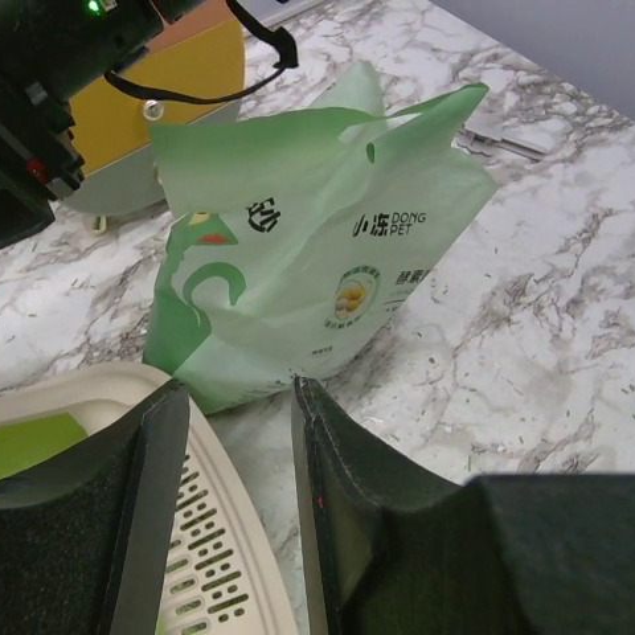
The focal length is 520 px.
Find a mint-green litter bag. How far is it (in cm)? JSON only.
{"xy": [269, 296], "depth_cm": 30.0}
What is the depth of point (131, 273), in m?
0.53
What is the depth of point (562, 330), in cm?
49.9
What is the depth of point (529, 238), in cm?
55.4
